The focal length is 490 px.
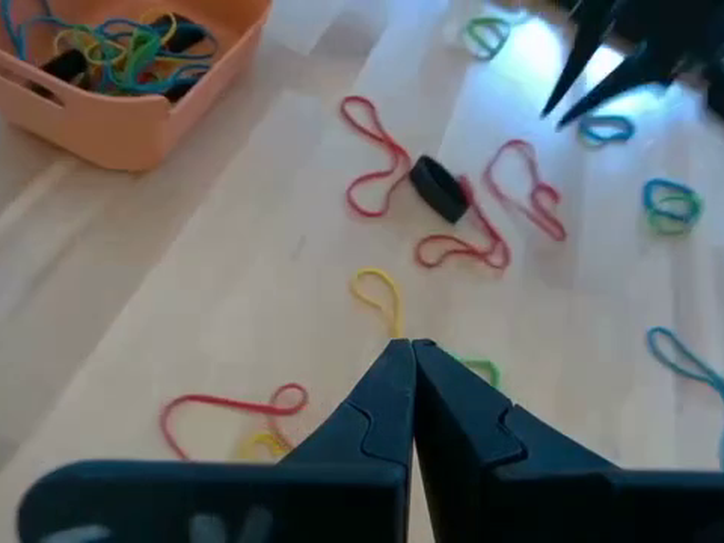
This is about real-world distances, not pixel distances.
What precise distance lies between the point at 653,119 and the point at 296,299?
488mm

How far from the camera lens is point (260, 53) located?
0.420 m

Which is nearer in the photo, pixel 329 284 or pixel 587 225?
pixel 329 284

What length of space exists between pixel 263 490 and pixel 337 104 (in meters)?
0.414

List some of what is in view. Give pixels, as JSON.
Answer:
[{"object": "yellow band", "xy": [376, 294]}]

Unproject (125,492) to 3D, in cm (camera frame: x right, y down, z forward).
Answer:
(-1.7, 1.6, 3.5)

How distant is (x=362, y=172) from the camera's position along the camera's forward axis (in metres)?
0.387

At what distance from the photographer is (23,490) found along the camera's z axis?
22.2cm

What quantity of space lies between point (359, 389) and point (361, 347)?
0.769 ft

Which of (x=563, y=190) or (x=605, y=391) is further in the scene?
(x=563, y=190)

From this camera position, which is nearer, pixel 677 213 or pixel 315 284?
pixel 315 284

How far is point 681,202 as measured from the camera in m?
0.497

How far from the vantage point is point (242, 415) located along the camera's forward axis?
0.269 metres

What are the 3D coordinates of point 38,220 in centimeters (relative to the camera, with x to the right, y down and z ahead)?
(-19.6, -3.1, 28.8)

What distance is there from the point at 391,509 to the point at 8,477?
0.265 meters

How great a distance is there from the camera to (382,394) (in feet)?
0.253

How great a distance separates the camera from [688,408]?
1.211 feet

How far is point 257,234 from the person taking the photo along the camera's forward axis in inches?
13.00
